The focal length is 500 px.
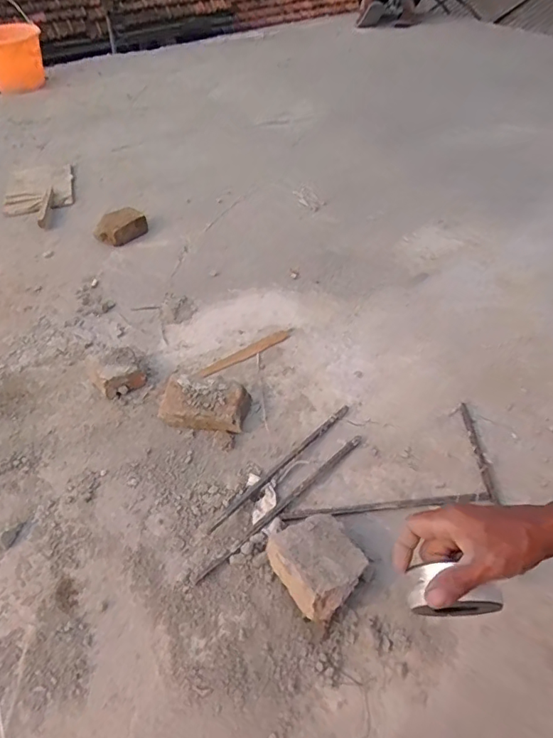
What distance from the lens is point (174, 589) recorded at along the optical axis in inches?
25.90

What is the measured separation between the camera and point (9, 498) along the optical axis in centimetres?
75.0

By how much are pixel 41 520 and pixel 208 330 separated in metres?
0.48

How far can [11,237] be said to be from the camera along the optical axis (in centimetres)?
132.6

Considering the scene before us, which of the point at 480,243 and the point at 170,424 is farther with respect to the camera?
the point at 480,243

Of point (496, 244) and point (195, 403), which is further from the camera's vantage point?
point (496, 244)

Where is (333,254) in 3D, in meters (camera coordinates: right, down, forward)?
(0.132, -0.273, 1.202)

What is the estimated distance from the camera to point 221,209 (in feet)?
4.51

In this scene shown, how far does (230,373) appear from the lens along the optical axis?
3.090ft

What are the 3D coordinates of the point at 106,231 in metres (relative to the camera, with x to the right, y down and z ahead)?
(-0.431, -0.349, 1.252)

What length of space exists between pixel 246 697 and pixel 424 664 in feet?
0.70

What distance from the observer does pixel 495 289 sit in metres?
1.11

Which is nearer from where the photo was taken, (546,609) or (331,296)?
(546,609)

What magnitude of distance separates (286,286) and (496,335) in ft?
1.45

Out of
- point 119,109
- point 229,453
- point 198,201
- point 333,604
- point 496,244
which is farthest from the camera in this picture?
point 119,109

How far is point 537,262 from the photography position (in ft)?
3.88

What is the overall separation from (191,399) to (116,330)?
11.93 inches

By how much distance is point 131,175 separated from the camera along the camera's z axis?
1557 millimetres

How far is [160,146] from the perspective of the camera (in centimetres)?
173.4

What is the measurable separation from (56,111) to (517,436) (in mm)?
2106

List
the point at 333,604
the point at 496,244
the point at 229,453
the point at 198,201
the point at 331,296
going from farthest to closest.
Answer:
the point at 198,201, the point at 496,244, the point at 331,296, the point at 229,453, the point at 333,604

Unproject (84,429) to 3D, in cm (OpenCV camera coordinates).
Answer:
(-33.3, 10.5, 84.8)

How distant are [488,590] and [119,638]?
0.44m
